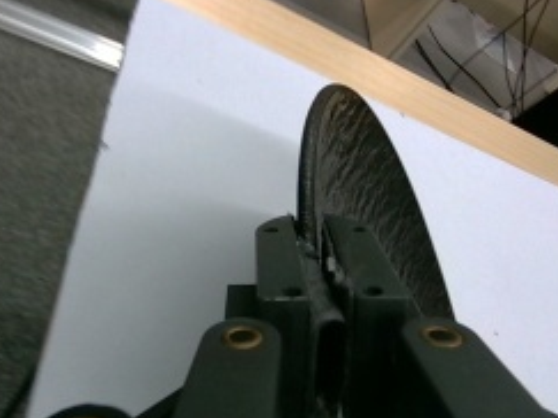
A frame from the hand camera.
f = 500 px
(1) Between the spot at (352, 405) and the spot at (483, 336), which is further from where the shot was taken?
Solution: spot at (483, 336)
(2) Which is closest to the camera between the spot at (414, 368) and the spot at (481, 180)?
Solution: spot at (414, 368)
(3) is the camera less than 5.5 inches away from the spot at (407, 416)
Solution: Yes
(4) Length of the straight line joining the spot at (407, 416) and the spot at (414, 368)? Give it in inches. Digits only.
Solution: 0.3
(5) Which of the spot at (481, 377) and the spot at (143, 364) is at the greater distance from the camera?
Solution: spot at (143, 364)
